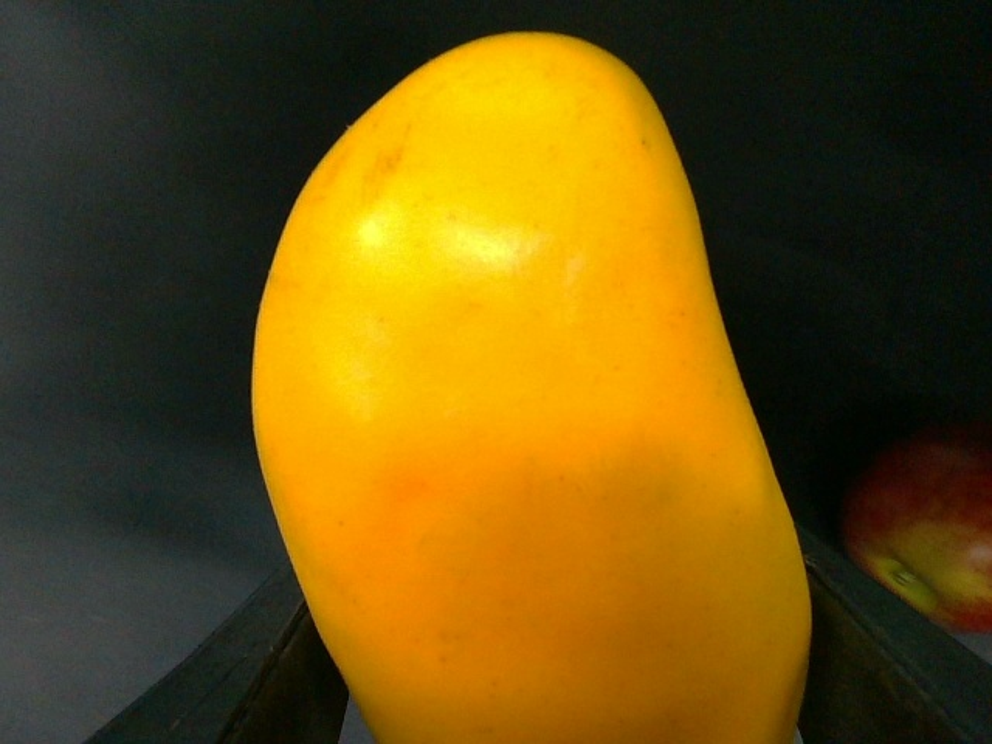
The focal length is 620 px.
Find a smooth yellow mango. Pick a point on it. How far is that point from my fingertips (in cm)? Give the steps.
Where the fingertips would meet: pixel (544, 518), depth ≈ 10.0 cm
Smooth yellow mango: pixel (535, 523), depth ≈ 5.9 cm
Ahead = object depth - fingertip depth = 5.9 - 10.0 = -4.1 cm
Right of the fingertips ≈ -0.4 cm
Down from the fingertips ≈ -0.9 cm
Distance = √(ahead² + right² + down²) = √((-4.1)² + (-0.4)² + (-0.9)²) = 4.2 cm
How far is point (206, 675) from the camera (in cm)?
6.3
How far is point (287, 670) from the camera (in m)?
0.067
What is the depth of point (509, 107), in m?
0.062
